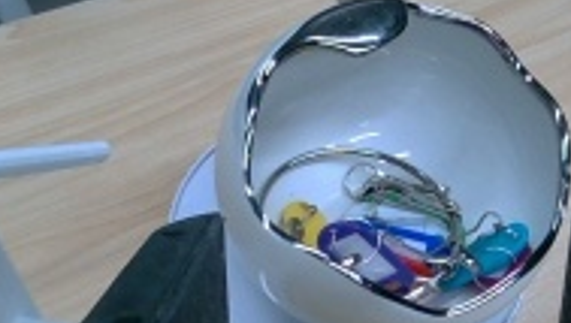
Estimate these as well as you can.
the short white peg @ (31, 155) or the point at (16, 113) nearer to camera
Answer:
The short white peg @ (31, 155)
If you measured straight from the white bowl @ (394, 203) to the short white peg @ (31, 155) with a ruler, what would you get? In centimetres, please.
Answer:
16cm
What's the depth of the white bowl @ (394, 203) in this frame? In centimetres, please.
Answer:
29cm
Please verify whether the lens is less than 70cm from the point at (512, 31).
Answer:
Yes
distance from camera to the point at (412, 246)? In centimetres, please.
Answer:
27cm
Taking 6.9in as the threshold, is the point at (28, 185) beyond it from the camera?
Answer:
Yes
